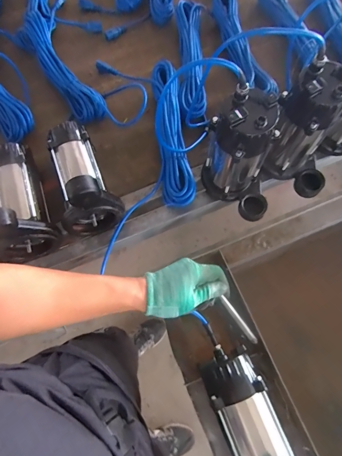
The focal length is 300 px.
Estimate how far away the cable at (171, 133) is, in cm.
64.9
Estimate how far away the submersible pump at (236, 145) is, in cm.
55.1
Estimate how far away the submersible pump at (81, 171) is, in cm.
60.4
